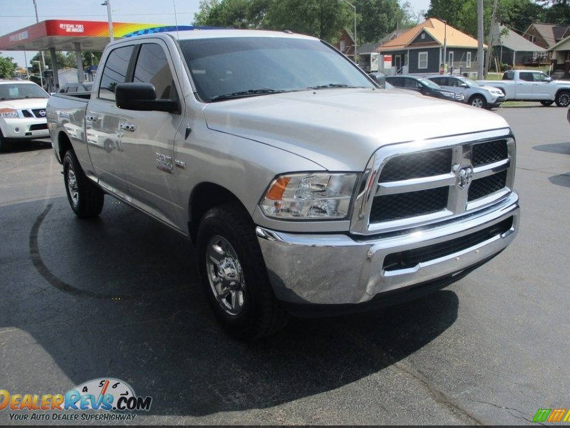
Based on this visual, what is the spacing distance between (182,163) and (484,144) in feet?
6.46

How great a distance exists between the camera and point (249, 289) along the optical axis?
2.97 m

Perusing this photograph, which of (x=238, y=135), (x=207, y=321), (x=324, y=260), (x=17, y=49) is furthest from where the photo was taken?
(x=17, y=49)

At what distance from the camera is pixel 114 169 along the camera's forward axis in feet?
15.8

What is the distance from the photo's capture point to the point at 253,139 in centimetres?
300

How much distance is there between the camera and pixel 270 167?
2737mm

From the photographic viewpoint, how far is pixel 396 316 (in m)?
3.66

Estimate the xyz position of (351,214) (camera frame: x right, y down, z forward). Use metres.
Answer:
(0.34, 0.00, 2.62)

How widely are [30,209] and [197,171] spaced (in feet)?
15.6

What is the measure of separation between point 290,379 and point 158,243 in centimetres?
293

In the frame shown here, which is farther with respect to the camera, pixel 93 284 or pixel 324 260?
pixel 93 284

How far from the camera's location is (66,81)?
197ft

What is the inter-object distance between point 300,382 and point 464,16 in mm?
80640

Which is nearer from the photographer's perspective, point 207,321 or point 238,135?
point 238,135

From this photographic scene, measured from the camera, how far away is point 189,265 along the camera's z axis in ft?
15.8

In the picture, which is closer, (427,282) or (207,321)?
(427,282)

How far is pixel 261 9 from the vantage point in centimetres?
7866

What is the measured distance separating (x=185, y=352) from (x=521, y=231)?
3885 mm

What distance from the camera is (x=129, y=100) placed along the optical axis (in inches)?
141

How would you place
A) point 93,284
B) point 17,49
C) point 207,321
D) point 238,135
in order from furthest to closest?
1. point 17,49
2. point 93,284
3. point 207,321
4. point 238,135

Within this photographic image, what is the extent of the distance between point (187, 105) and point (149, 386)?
1.87 metres

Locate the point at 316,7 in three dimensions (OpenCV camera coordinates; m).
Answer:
(3.52, -23.12, 57.31)

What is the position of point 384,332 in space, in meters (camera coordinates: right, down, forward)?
(0.67, 0.79, 3.45)
